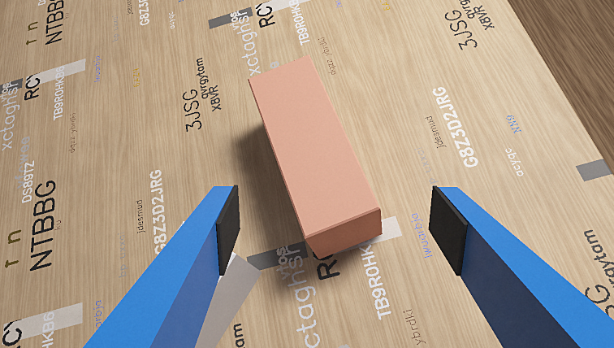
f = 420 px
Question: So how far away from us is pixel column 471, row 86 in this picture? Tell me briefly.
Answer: Around 12.5 inches.

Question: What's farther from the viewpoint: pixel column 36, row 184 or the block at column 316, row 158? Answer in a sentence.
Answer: Pixel column 36, row 184 is the more distant one.

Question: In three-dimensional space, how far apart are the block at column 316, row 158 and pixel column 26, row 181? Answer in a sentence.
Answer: That's roughly 10.3 inches.

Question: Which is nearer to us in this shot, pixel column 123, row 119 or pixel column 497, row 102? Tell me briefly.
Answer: Looks like pixel column 497, row 102.

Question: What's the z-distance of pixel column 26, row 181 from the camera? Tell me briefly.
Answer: Approximately 14.0 inches.

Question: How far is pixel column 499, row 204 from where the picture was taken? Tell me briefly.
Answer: 11.0 inches or so.

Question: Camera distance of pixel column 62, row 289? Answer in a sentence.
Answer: It's roughly 12.2 inches from the lens.

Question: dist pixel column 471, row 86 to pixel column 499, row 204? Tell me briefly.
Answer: Looks like 3.7 inches.

